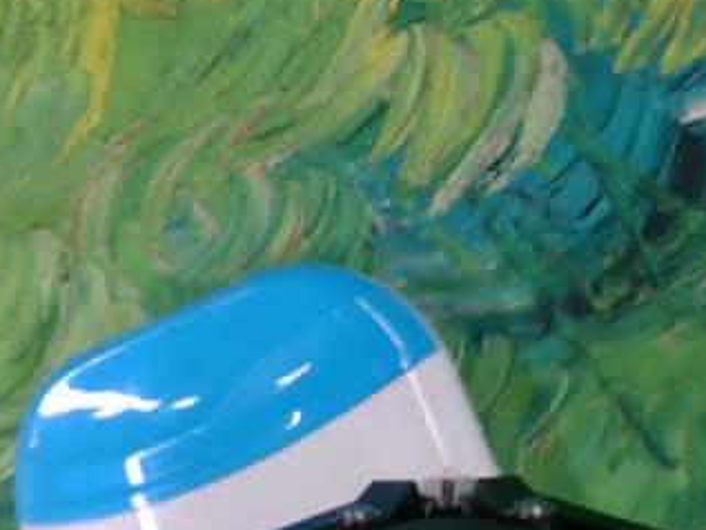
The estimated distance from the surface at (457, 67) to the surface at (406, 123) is 2.3 centimeters.
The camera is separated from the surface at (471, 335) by 30.0 centimeters.
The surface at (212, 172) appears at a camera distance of 32.9 centimeters.
